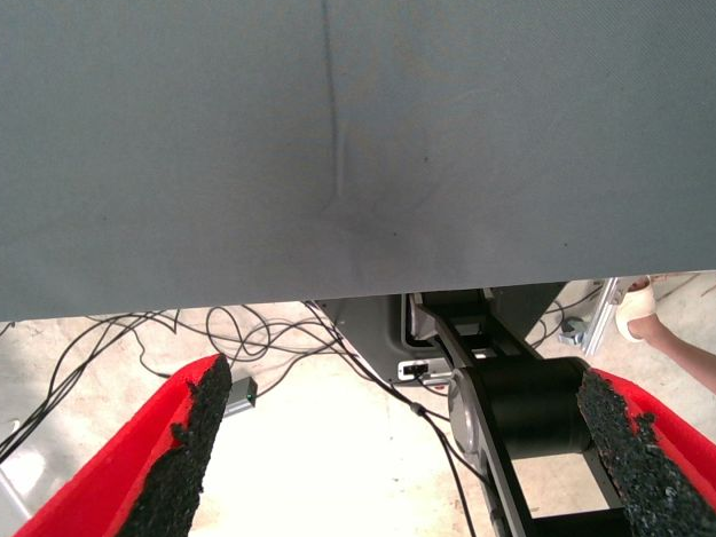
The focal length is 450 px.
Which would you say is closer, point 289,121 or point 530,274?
point 289,121

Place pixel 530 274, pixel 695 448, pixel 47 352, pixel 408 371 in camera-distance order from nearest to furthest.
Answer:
1. pixel 695 448
2. pixel 530 274
3. pixel 408 371
4. pixel 47 352

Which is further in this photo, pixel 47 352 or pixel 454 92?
pixel 47 352

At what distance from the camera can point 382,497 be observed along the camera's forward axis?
165.5 centimetres

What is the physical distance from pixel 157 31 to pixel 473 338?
710 mm

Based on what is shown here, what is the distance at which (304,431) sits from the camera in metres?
1.449

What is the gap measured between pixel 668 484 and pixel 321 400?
1.379m

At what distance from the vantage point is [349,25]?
0.198m

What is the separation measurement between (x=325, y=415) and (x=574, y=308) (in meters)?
0.813

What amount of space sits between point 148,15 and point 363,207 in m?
0.130

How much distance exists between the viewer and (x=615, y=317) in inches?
46.84

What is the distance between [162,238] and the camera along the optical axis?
0.239m

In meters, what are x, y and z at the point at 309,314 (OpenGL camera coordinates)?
(-0.132, -0.126, -1.231)

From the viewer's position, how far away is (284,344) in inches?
50.20

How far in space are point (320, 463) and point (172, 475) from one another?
1.600m

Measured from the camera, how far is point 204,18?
192mm

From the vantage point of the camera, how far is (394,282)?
0.874 feet

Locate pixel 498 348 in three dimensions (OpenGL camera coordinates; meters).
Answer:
(0.237, -0.135, -0.744)

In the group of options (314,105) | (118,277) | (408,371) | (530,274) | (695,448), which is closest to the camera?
(695,448)

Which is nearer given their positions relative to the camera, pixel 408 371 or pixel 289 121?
pixel 289 121

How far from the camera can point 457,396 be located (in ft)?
1.899

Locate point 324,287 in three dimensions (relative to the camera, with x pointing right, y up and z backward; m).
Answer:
(-0.019, -0.012, -0.264)

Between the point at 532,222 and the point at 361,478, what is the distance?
5.071 ft
